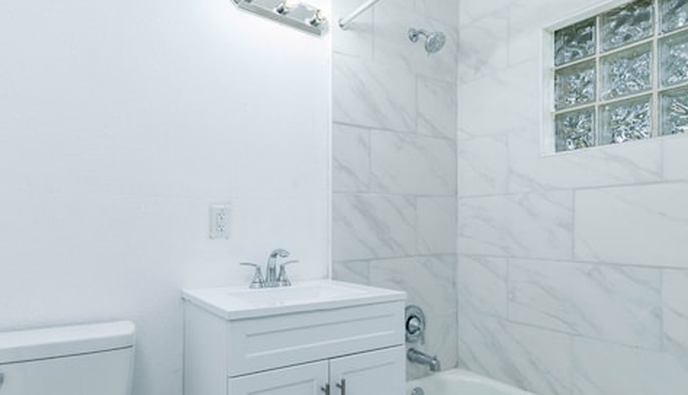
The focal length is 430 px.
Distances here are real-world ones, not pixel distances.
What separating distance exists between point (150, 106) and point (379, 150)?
101 cm

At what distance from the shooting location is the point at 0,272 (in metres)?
1.18

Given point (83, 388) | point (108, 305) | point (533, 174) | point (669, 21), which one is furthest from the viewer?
point (533, 174)

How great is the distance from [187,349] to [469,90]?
180 centimetres

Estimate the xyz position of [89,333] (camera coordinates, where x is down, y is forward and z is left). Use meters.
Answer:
(0.38, 1.18, 0.71)

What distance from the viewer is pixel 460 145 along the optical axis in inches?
91.9

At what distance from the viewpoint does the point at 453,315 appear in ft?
7.51

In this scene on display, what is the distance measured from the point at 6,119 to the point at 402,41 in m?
1.65

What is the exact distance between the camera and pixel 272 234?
5.61ft

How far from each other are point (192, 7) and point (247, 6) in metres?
0.20

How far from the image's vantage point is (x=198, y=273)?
1.52 m

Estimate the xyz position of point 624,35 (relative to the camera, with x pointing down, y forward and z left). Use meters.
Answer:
(-0.65, 1.81, -1.13)

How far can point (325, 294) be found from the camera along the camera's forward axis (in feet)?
5.23

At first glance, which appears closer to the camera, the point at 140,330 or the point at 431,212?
the point at 140,330

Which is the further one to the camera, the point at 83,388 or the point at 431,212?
the point at 431,212

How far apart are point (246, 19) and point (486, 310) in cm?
173

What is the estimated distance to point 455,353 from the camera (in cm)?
230

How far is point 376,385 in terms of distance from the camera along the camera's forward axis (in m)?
1.41

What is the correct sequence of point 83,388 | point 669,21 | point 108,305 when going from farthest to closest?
point 669,21 → point 108,305 → point 83,388

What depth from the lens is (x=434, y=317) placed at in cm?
220

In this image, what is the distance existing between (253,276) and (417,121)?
1109 millimetres

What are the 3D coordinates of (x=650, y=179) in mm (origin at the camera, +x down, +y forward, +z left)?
(-66, 1633, -1106)

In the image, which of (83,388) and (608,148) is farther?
(608,148)
